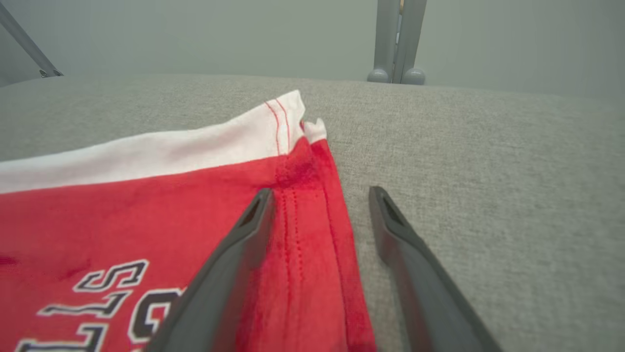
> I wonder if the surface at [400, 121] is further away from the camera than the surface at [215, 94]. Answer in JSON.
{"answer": false}
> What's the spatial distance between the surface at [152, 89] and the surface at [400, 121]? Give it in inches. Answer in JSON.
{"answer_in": 9.2}
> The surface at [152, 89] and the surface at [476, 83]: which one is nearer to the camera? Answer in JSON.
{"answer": "surface at [152, 89]"}
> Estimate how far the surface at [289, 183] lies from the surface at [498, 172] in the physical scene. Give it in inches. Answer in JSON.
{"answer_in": 4.1}
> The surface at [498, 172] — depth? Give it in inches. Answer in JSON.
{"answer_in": 4.7}
